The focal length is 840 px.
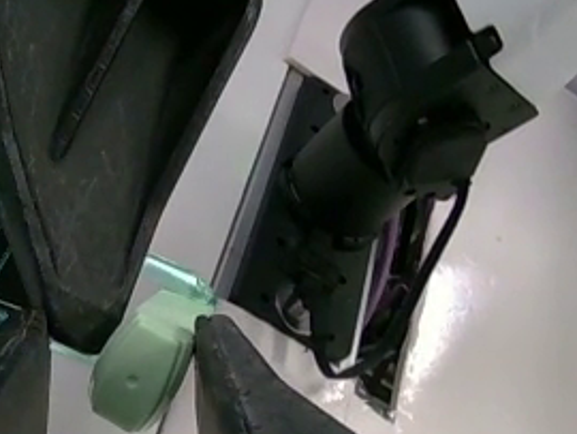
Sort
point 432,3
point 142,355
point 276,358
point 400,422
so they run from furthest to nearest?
point 400,422, point 276,358, point 432,3, point 142,355

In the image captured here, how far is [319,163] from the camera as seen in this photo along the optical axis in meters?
0.458

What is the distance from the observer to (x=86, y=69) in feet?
0.482

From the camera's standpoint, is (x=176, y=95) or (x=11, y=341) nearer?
(x=11, y=341)

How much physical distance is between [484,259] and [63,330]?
0.458 m

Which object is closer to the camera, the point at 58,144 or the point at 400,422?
the point at 58,144

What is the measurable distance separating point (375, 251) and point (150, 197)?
355mm

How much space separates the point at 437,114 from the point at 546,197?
0.292 metres

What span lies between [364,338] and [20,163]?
0.344m

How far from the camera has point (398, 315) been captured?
455 mm

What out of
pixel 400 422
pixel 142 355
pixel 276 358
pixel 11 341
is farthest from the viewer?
pixel 400 422

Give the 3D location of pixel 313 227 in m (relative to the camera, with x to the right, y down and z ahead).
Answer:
(0.012, 0.006, 0.469)

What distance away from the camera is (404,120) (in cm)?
39.1

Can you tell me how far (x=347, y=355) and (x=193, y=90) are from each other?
29.9 cm

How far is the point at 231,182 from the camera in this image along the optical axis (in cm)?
46.9

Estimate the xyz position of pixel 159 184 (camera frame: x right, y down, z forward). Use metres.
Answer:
(-0.024, -0.006, 0.154)

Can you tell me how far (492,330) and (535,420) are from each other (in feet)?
0.188

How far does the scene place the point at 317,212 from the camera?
1.531 feet

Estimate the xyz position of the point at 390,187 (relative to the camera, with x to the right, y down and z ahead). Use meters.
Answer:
(0.050, -0.015, 0.436)

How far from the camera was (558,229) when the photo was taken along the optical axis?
0.638 m

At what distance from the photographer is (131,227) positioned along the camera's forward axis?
149 mm

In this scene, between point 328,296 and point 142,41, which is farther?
point 328,296

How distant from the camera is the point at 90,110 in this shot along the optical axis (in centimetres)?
14.7
